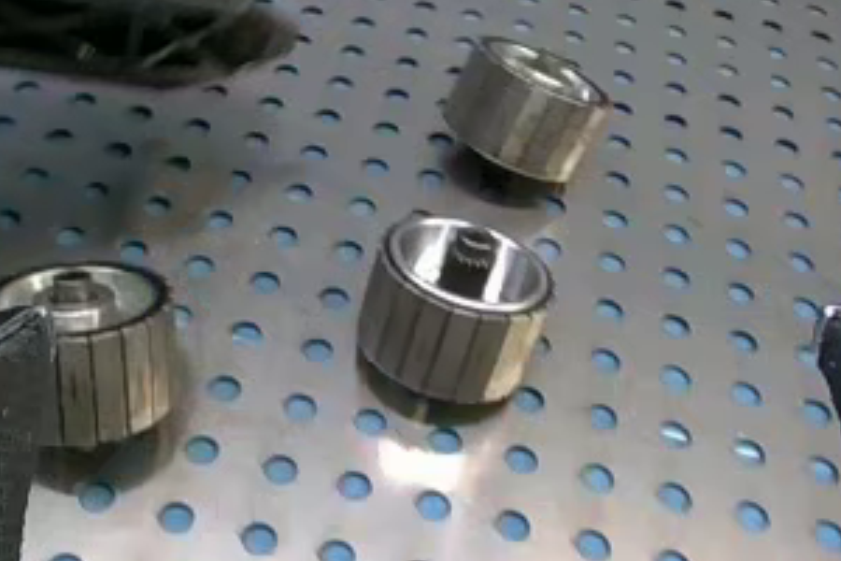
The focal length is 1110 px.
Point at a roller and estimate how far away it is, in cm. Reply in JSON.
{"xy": [93, 349], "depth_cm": 19.0}
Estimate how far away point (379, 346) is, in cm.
22.2
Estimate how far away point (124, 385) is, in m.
0.195
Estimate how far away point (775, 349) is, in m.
0.247
